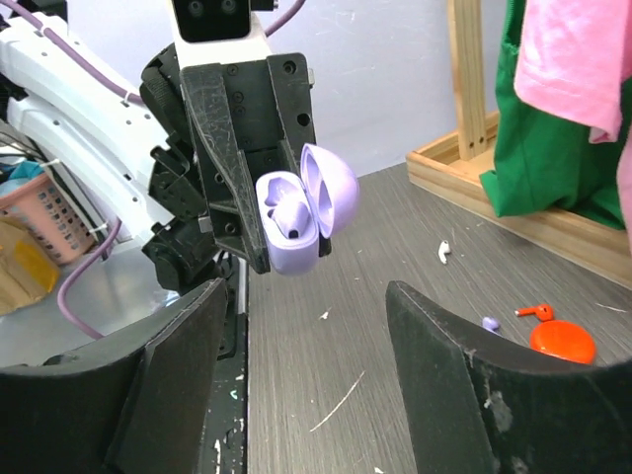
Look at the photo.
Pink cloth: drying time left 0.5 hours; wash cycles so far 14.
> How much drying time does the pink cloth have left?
The pink cloth has 0.5 hours of drying time left.
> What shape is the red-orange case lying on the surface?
Round
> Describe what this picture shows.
A robot arm's gripper holds an open lilac case above a grey wood-look surface, with small earbuds, a red-orange case and a wooden rack hung with pink and green cloths nearby.
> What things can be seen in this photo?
Robot arm, open lilac case, earbuds, round red-orange case, wooden rack, cloths, basket
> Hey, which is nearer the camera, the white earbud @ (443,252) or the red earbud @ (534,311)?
The red earbud, I think.
